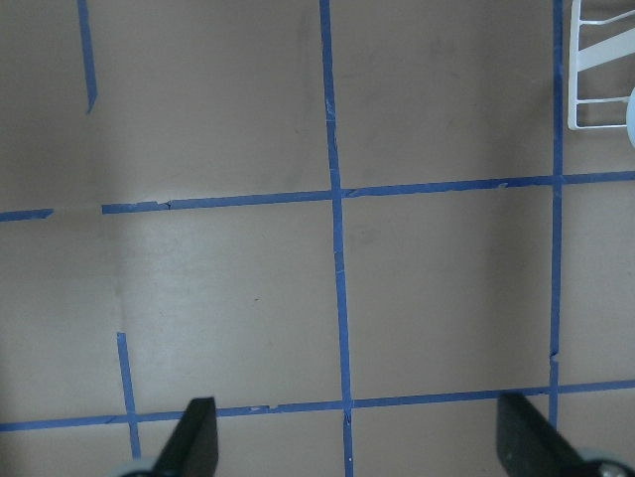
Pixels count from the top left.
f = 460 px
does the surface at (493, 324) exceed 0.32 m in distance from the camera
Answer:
yes
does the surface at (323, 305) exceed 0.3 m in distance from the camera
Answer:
yes
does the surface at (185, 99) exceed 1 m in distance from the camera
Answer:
no
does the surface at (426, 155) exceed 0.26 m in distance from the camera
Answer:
yes
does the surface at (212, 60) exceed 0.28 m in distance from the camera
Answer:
yes
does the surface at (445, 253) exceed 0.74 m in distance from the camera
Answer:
no
